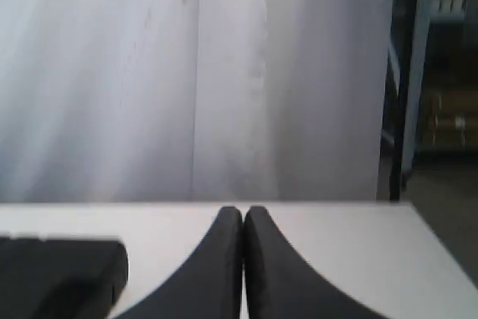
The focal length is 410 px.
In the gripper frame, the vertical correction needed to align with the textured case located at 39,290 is 20.7 centimetres down.
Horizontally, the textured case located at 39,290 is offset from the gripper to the left.
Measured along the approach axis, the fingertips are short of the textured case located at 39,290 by 24.0 centimetres.
